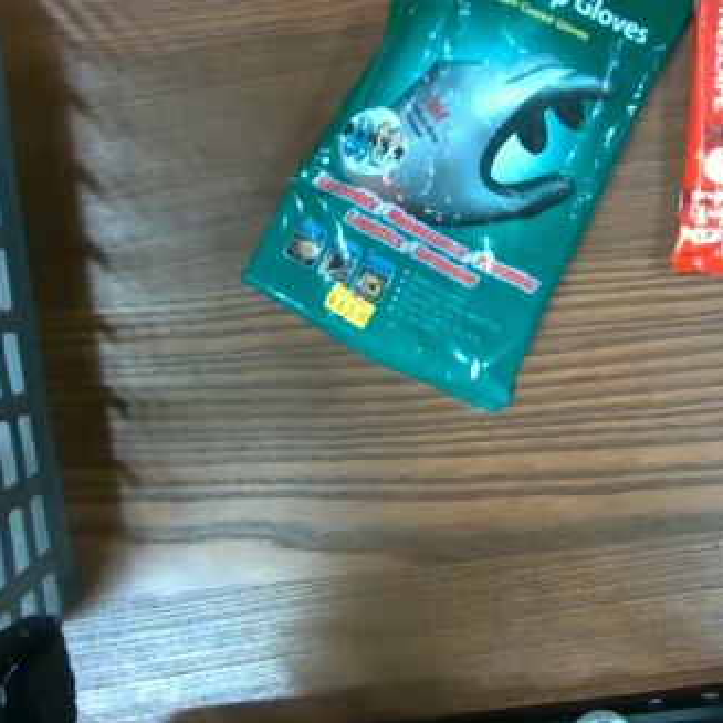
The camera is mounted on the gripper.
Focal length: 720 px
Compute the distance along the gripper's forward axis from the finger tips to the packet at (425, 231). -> 10.4 in
